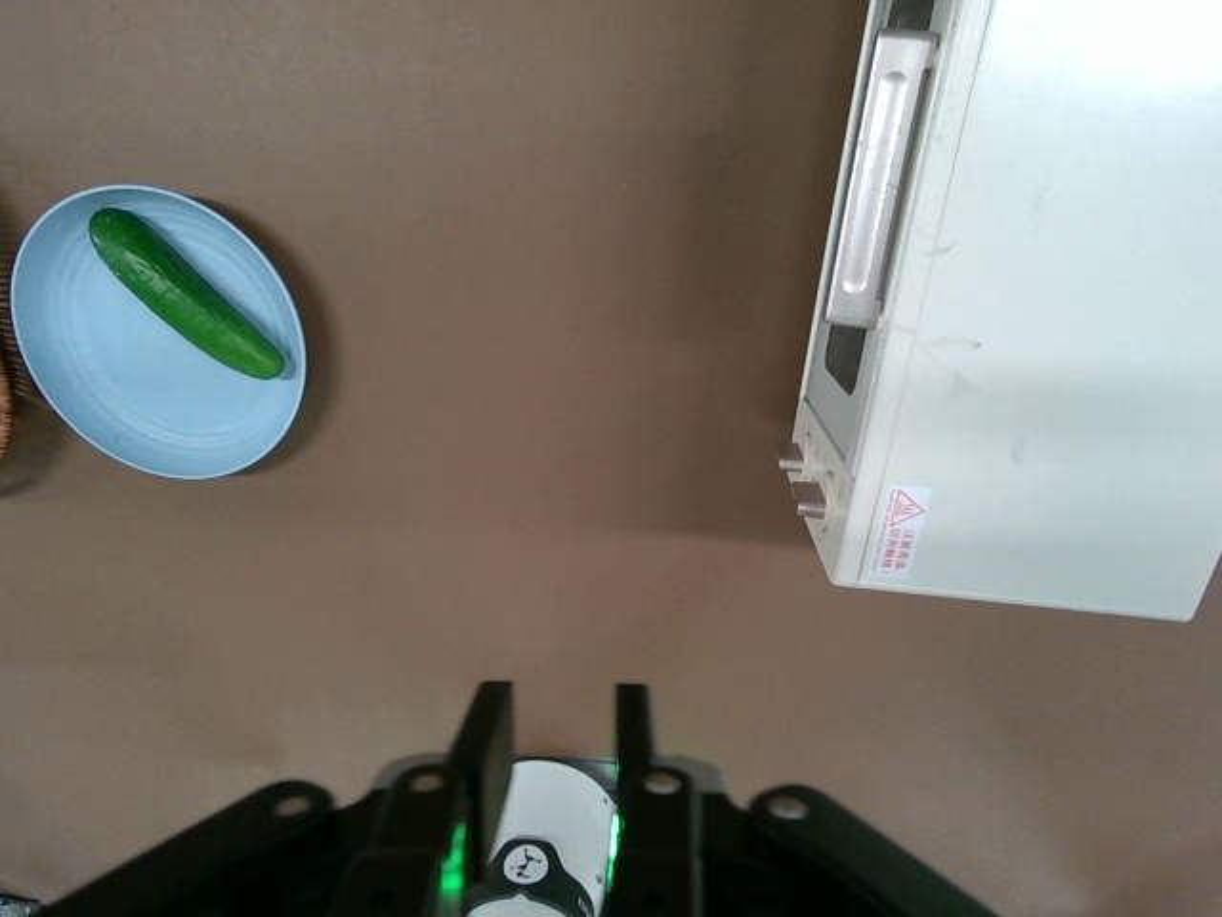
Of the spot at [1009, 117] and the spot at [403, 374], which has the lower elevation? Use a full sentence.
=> The one that's lower is the spot at [403, 374].
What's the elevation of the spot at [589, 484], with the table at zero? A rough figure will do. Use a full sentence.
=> Measured up from the table, the spot at [589, 484] is at 0 mm.
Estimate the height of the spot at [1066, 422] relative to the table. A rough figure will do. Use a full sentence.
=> The spot at [1066, 422] is 209 mm above the table.
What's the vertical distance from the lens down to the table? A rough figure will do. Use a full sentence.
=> The lens's height over the table is 566 mm.
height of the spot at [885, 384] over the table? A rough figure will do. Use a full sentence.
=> Relative to the table, the height of the spot at [885, 384] is 207 mm.
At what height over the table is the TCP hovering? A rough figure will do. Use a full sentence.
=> To bring its tips level with the table, the hand must descend 441 mm.
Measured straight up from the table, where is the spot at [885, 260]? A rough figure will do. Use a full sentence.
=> Measured up from the table, the spot at [885, 260] is at 195 mm.
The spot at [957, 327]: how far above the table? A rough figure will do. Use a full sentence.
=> Measured up from the table, the spot at [957, 327] is at 208 mm.
